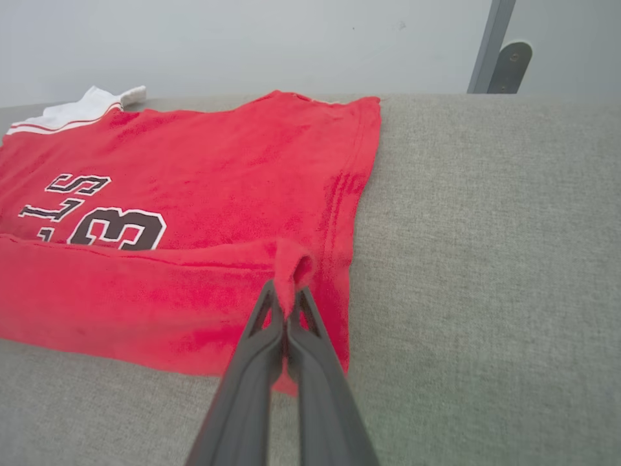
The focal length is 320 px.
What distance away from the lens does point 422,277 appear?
193 millimetres

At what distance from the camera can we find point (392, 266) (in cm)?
19.8

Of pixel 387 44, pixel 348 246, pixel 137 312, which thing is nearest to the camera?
pixel 137 312

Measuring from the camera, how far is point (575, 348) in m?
0.168

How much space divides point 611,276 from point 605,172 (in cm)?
8.1

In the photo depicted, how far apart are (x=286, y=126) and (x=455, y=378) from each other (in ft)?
0.690

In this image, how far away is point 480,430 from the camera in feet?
0.509

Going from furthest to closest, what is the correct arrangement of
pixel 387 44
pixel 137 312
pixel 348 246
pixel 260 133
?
pixel 387 44
pixel 260 133
pixel 348 246
pixel 137 312

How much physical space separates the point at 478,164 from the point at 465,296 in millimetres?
102

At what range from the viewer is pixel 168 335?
155 mm

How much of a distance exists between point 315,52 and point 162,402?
487mm

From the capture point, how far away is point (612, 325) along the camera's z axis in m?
0.172

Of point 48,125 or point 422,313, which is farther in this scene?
point 48,125

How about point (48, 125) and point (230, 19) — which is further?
point (230, 19)

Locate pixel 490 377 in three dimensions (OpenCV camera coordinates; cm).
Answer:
(8.9, 7.2, 16.5)

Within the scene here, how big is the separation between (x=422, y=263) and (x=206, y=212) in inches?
5.94

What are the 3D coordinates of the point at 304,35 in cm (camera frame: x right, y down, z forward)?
(-0.9, -28.6, 46.0)

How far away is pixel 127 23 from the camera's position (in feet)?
1.625

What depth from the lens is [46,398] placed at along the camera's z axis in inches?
7.26

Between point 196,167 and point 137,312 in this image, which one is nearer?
point 137,312

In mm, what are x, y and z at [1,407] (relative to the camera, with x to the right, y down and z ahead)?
(-204, 116, 186)

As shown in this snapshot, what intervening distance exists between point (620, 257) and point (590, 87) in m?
0.489

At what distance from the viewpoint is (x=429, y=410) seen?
0.529 ft
